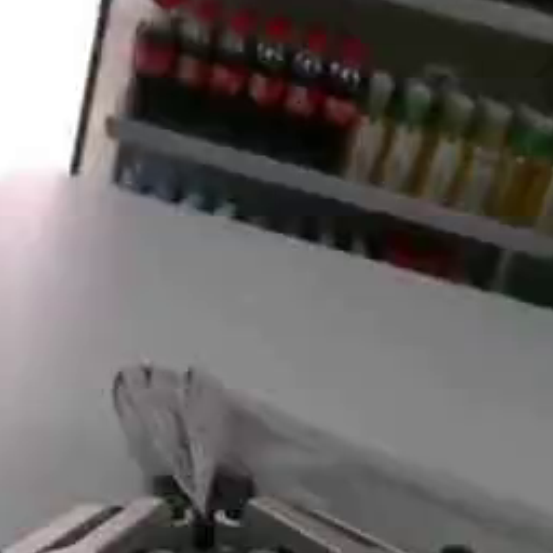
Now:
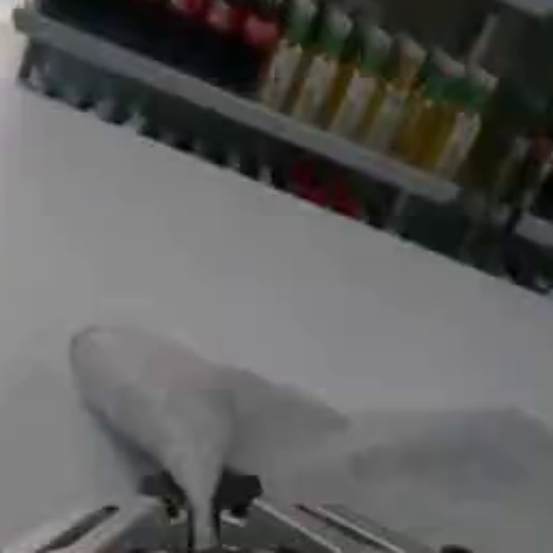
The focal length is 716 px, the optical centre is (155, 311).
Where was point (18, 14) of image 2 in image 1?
[109, 121]
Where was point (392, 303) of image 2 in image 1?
[501, 361]
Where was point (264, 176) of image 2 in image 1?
[357, 248]
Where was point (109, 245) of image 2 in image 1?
[216, 325]
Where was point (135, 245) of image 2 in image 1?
[240, 323]
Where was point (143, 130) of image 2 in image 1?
[233, 216]
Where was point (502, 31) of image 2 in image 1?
out of view
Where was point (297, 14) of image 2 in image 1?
[374, 90]
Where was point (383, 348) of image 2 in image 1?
[497, 405]
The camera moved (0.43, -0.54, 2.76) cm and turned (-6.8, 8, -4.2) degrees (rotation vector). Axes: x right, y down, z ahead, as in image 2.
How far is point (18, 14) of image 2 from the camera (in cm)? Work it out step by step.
Match in image 1: (109, 121)
Lens distortion: small
Corrected for the turn = (109, 121) rotated by (6.8, -8, 4.2) degrees = (21, 15)
Parallax in x = 21 - 18 = 3 px, too small to triangulate
Depth by eye: about 127.3 cm
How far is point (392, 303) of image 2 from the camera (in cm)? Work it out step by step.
Match in image 1: (501, 361)
Lens distortion: small
Corrected for the turn = (501, 361) rotated by (6.8, -8, 4.2) degrees = (383, 296)
Parallax in x = 383 - 392 = -9 px, too small to triangulate
Depth by eye: about 49.7 cm
